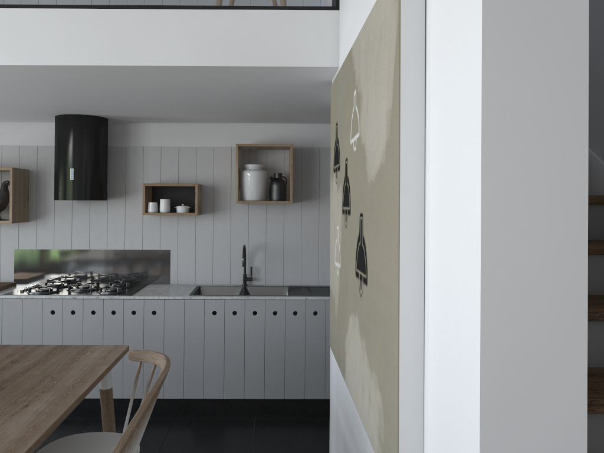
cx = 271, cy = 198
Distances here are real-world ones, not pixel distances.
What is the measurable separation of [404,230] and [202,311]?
9.87 feet

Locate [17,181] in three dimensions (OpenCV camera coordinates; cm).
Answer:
(-210, -14, 431)

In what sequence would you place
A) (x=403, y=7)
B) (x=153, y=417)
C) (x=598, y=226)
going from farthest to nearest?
1. (x=153, y=417)
2. (x=598, y=226)
3. (x=403, y=7)

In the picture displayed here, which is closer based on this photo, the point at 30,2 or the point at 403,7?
the point at 403,7

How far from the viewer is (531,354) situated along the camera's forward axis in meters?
0.85

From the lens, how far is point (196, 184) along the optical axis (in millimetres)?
4270

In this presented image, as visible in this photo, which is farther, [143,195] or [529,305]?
[143,195]

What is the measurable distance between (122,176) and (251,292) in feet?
4.90

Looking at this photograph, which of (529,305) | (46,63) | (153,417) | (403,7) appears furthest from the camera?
(153,417)

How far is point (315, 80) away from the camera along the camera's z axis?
115 inches

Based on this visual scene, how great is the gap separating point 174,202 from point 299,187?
1.09 metres

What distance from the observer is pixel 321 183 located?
4.52 metres

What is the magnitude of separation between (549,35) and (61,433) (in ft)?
12.6

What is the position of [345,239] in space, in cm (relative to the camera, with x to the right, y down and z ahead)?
(28, 15, 195)

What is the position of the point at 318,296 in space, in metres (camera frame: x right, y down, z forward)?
(0.36, 0.75, 3.97)

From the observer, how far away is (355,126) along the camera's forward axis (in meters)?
1.73

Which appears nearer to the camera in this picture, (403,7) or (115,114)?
(403,7)

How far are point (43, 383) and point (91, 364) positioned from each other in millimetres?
263

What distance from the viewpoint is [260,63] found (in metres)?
2.62

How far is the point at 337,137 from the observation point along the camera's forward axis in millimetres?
2218

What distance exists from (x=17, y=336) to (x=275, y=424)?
80.5 inches

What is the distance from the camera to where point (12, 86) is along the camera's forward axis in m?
3.11

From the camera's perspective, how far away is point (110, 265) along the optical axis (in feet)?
14.8
